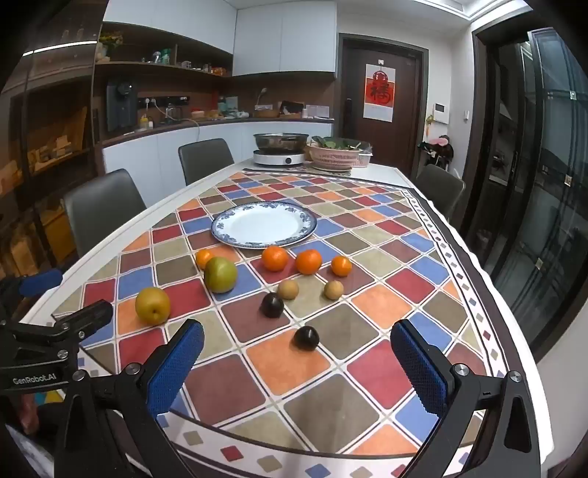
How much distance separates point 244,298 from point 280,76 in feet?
7.681

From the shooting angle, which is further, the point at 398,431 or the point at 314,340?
the point at 314,340

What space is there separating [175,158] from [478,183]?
7.783ft

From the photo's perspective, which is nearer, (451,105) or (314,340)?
(314,340)

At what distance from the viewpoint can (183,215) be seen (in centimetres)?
51.6

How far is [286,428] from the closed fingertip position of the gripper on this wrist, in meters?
0.120

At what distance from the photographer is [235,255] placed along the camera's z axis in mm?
377

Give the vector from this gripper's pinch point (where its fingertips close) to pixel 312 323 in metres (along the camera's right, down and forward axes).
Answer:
(0.017, 0.047, 0.135)

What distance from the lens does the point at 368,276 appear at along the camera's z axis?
0.343m

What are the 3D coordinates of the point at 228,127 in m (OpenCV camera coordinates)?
(-0.612, -1.117, 1.720)

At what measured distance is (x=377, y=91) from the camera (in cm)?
189.7

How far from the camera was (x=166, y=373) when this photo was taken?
0.218ft

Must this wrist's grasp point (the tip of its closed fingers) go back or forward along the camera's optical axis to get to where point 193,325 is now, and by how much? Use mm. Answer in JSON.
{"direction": "back", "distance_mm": 32}

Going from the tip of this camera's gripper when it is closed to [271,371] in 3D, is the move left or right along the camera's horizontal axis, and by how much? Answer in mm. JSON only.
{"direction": "left", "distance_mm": 28}

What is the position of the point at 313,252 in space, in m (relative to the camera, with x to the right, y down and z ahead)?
(0.023, -0.001, 0.331)

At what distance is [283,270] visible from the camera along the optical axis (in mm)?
347

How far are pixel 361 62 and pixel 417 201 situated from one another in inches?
86.47

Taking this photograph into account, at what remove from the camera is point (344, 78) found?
6.161 ft

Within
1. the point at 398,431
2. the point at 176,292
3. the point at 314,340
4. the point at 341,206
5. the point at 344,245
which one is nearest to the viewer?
the point at 398,431

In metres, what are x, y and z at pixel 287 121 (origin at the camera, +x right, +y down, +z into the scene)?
(-0.091, -1.247, 1.890)

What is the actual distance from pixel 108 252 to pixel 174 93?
5.966ft

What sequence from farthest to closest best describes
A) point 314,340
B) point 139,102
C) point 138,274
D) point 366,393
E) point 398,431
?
1. point 139,102
2. point 138,274
3. point 314,340
4. point 366,393
5. point 398,431

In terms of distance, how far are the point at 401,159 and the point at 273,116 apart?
1479 millimetres

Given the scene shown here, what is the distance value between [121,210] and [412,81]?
110.98 inches

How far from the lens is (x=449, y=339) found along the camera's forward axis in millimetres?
232

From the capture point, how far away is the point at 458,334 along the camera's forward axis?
0.237 meters

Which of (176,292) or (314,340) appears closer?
(314,340)
